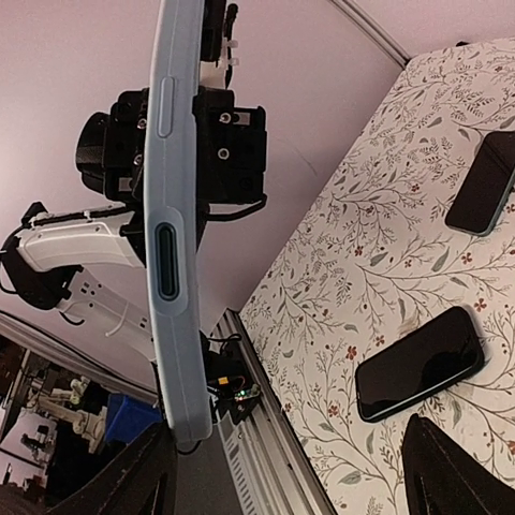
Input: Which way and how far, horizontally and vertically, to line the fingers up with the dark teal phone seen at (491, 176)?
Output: right: 244 millimetres, then up: 12 millimetres
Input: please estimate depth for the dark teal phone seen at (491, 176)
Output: about 377 millimetres
